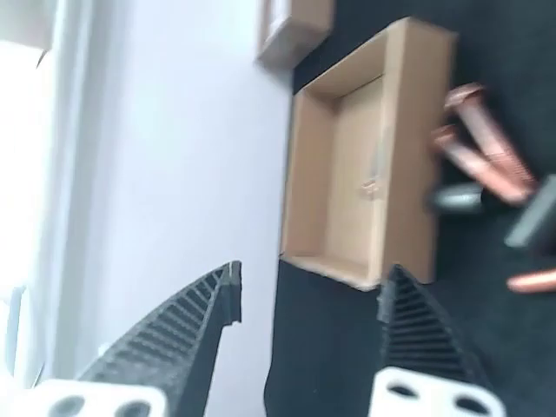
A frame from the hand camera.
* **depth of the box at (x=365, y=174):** 331 millimetres
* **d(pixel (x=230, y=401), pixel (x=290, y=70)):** 435 millimetres
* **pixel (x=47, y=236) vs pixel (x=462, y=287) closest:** Pixel (x=462, y=287)
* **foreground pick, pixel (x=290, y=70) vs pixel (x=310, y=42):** Pixel (x=310, y=42)
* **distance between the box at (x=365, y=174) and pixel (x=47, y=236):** 345 millimetres
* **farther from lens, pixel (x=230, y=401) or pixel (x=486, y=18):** Pixel (x=230, y=401)
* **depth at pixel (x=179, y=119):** 496 millimetres
